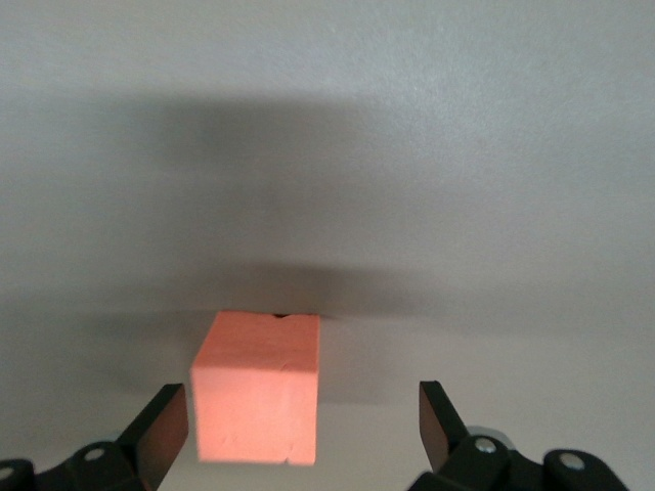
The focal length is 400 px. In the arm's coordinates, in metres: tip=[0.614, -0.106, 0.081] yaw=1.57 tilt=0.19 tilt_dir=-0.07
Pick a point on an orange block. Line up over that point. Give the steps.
Orange block: at (256, 365)
Where the gripper would land: (312, 300)
Offset right in the image ≈ -0.026 m
Offset up in the image ≈ -0.009 m
Image right, in the arm's axes = (cos(yaw), sin(yaw)) = (cos(1.57), sin(1.57)) = (0.001, 1.000)
Image up, in the arm's axes = (-sin(yaw), cos(yaw)) = (-1.000, 0.001)
Move = offset right * image right + offset up * image up = -0.026 * (0.001, 1.000) + (-0.009) * (-1.000, 0.001) = (0.009, -0.026) m
Target = tip + move = (0.614, -0.106) + (0.009, -0.026) = (0.623, -0.132) m
Length of the move = sqrt(0.009^2 + (-0.026)^2) = 0.028 m
Lined up before the move (within 0.02 m)? 0.028 >= 0.02, so no
